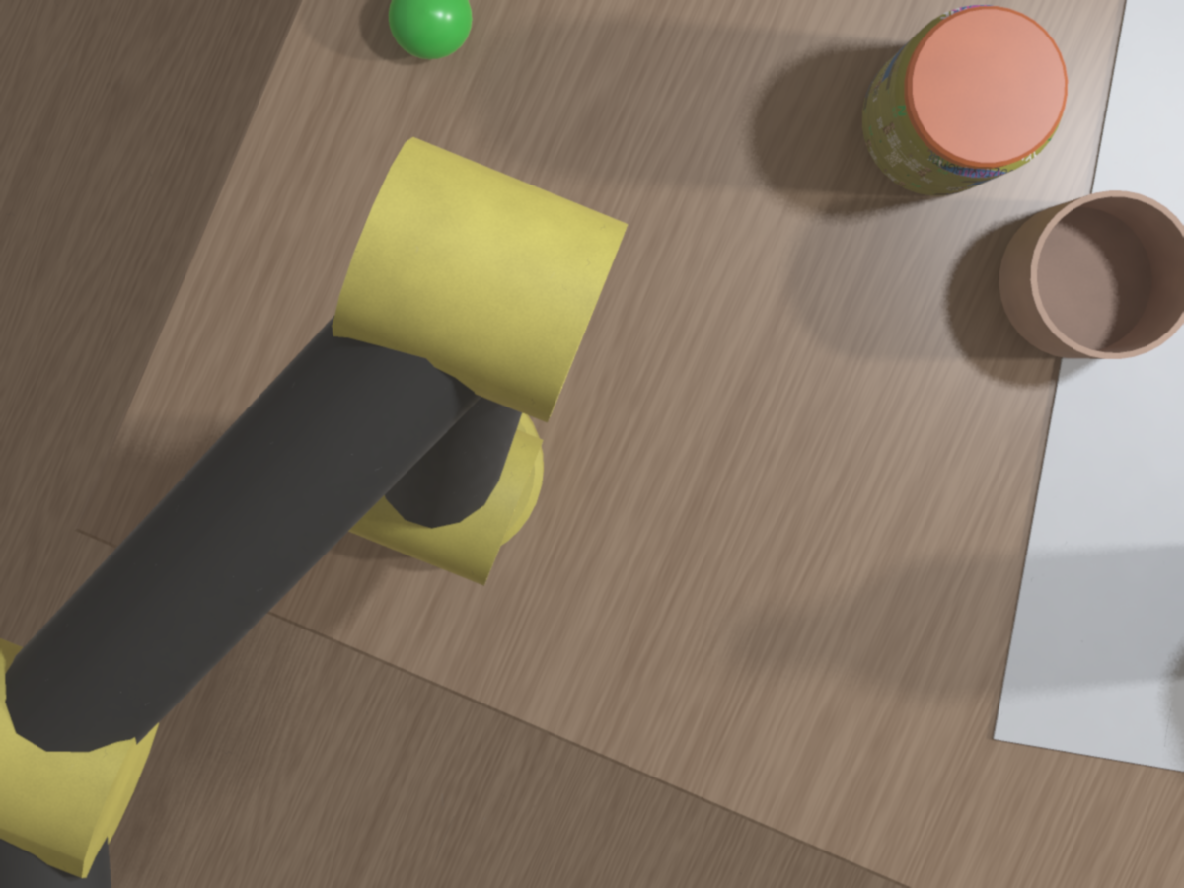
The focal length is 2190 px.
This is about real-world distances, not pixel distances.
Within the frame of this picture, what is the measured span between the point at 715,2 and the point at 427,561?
347 millimetres

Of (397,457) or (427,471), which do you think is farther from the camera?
(427,471)

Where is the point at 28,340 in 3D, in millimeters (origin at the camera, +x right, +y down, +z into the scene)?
(-487, -89, 1888)

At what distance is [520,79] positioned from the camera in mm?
1149

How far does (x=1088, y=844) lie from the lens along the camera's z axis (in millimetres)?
1167

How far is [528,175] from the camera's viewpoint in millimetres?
1151

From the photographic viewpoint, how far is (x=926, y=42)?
3.286 feet

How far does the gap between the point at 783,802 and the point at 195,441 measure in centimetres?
36.7

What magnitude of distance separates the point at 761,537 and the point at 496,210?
47.5 centimetres

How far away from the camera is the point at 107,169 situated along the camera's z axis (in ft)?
6.174

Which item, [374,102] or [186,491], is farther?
[374,102]

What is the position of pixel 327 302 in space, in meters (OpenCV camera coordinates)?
(-0.140, -0.075, 1.154)

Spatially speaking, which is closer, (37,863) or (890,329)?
(37,863)

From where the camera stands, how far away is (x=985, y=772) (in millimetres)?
1165

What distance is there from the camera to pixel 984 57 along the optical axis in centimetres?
100.2

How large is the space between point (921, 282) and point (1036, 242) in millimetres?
94

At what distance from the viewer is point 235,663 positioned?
1.900m

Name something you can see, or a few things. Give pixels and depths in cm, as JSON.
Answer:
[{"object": "jar", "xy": [965, 101], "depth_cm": 100.3}]
